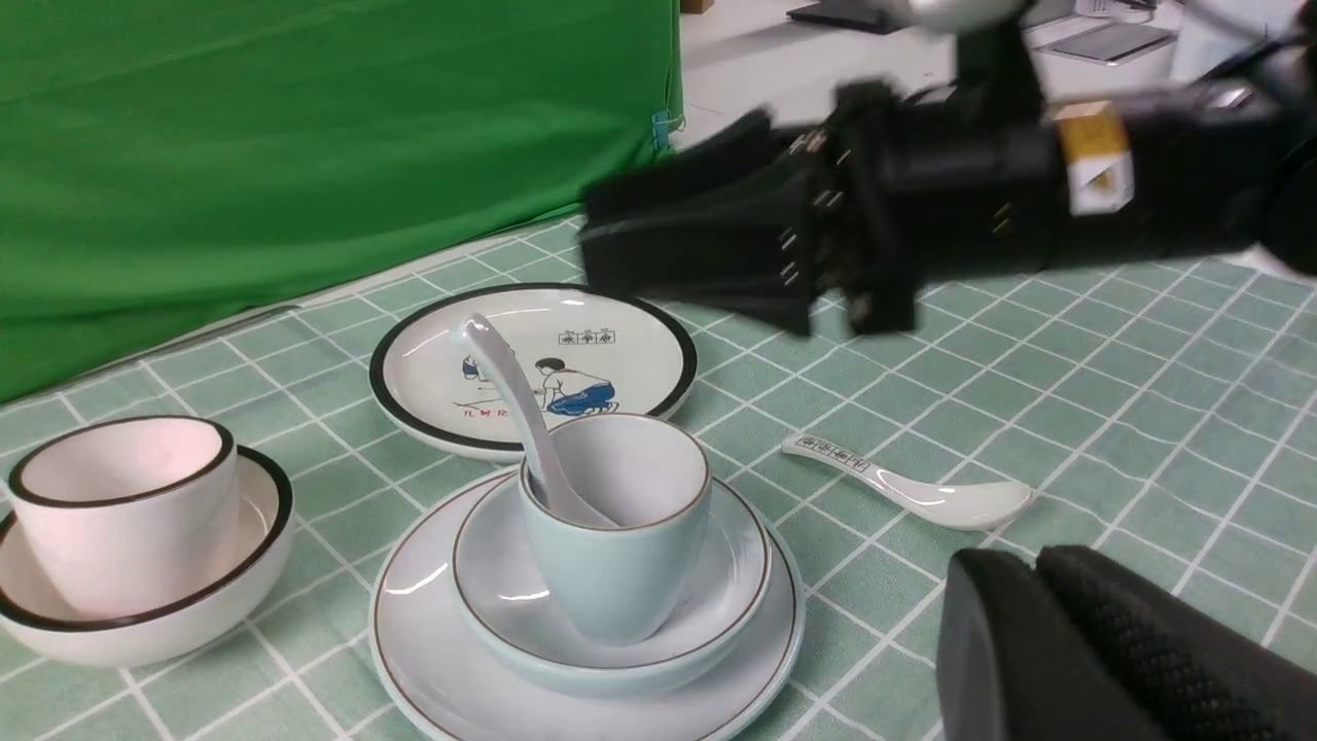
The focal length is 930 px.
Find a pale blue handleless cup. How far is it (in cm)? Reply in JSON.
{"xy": [614, 569], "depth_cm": 33.7}
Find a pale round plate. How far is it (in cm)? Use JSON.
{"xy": [605, 351], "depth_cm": 59.1}
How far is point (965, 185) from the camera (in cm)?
26.5
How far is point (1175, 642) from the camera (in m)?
0.09
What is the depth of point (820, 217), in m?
0.27
